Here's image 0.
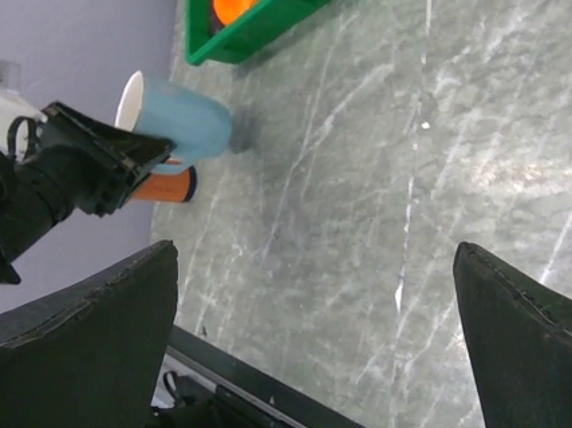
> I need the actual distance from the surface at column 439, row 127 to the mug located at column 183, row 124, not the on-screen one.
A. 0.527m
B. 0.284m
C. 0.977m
B. 0.284m
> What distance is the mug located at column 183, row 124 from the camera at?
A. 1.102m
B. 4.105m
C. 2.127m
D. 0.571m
D. 0.571m
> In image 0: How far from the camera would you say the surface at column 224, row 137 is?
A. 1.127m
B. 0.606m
B. 0.606m
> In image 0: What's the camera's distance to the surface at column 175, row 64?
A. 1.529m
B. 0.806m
B. 0.806m
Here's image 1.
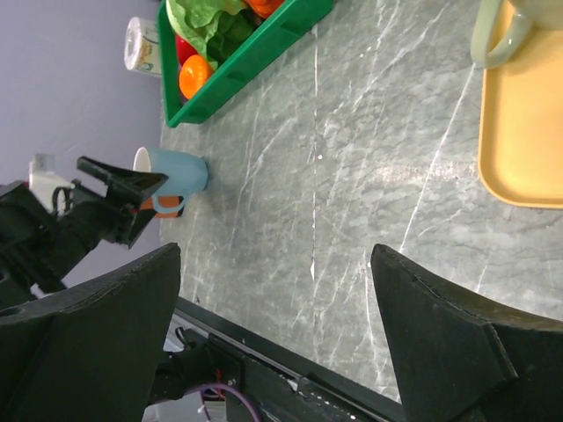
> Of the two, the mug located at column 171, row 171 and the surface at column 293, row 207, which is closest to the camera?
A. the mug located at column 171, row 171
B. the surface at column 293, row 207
B. the surface at column 293, row 207
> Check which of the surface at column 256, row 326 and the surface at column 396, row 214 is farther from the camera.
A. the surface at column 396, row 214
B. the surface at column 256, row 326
B. the surface at column 256, row 326
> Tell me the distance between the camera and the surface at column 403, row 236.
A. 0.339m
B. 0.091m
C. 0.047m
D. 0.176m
A. 0.339m
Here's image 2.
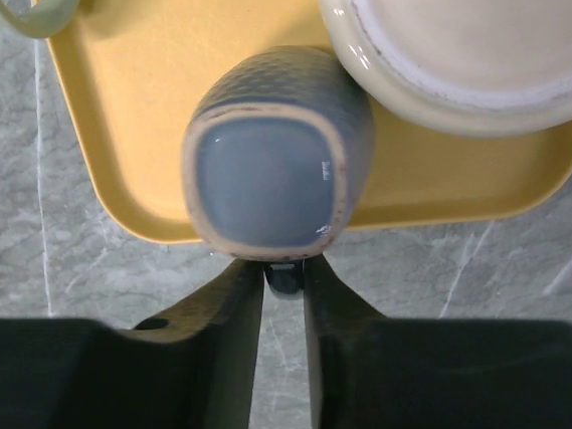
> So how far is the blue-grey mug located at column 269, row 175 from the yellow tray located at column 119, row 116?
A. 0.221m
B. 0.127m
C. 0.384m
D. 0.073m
B. 0.127m
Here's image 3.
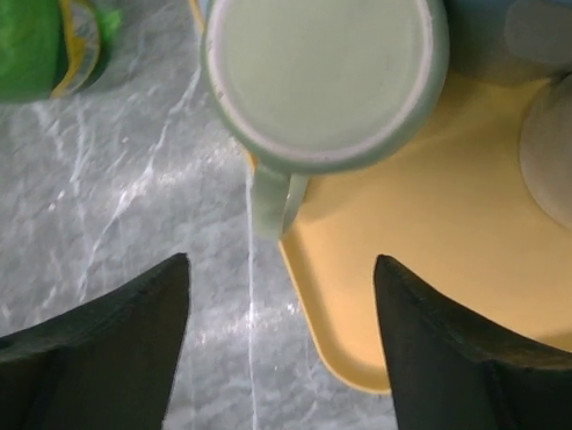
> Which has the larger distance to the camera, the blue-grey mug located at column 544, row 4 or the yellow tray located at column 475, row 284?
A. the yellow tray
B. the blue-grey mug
A. the yellow tray
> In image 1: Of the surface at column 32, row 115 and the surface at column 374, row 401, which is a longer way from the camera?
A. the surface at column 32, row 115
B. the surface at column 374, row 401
A. the surface at column 32, row 115
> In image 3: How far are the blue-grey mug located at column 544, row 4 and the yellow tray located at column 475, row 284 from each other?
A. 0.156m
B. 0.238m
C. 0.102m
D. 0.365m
A. 0.156m
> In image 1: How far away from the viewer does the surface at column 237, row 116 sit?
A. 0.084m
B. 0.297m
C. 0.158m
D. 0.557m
D. 0.557m
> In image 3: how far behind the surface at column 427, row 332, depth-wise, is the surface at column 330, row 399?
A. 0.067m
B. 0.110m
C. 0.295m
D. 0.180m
D. 0.180m
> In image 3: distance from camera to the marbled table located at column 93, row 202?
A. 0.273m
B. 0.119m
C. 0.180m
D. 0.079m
A. 0.273m
